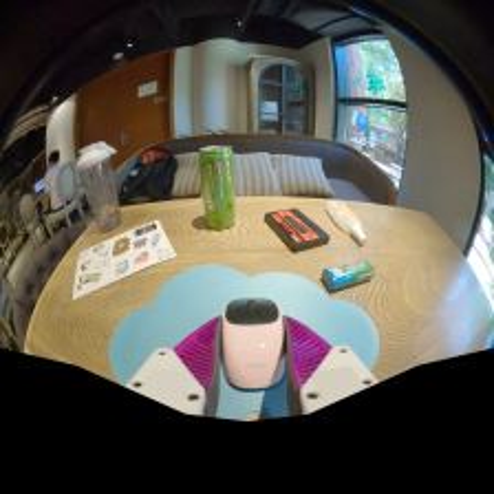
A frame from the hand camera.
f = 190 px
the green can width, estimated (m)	0.05
